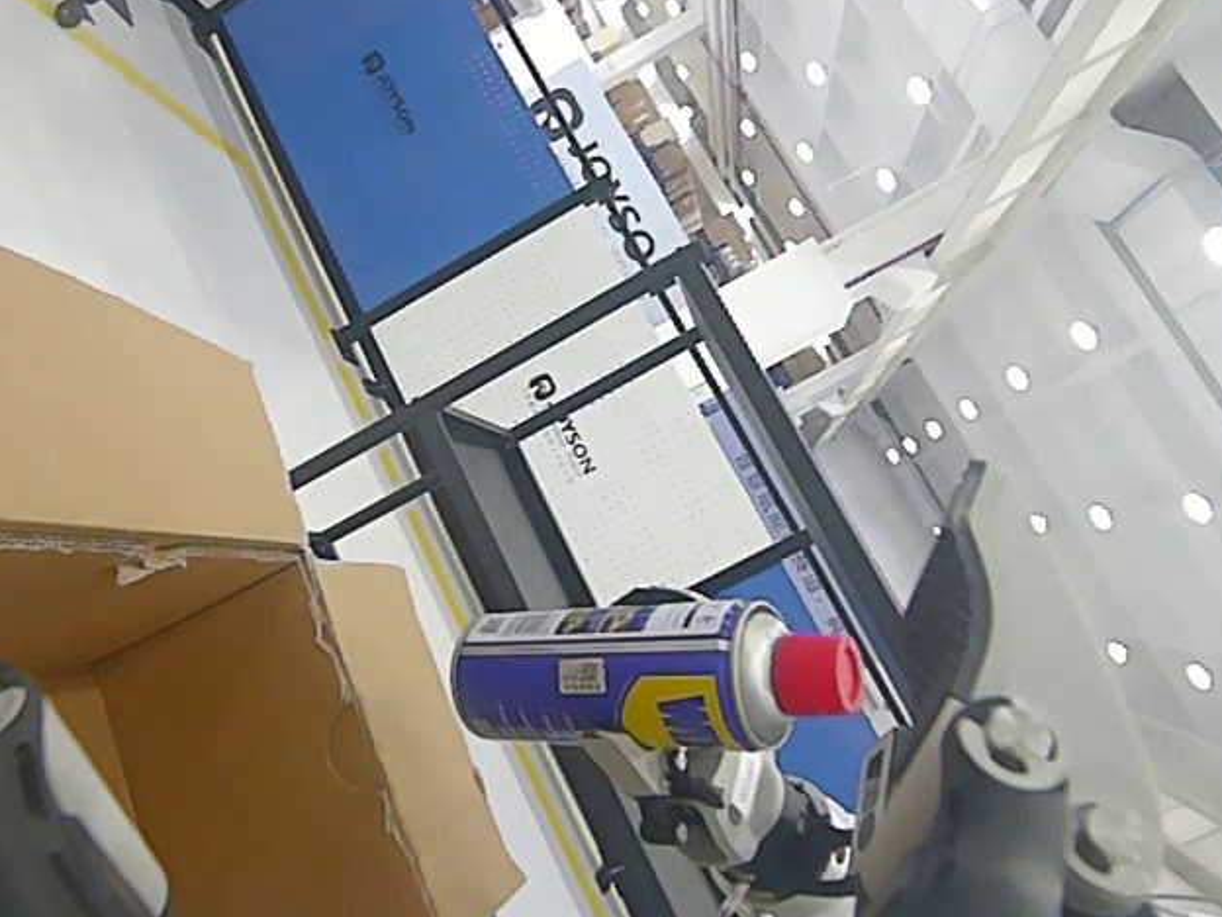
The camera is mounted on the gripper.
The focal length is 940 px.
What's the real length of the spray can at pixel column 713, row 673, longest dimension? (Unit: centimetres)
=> 19.5 centimetres end to end.
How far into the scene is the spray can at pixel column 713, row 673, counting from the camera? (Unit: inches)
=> The spray can at pixel column 713, row 673 sits about 15.4 inches away.
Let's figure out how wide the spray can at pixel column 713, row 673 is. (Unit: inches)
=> 2.5 inches or so.
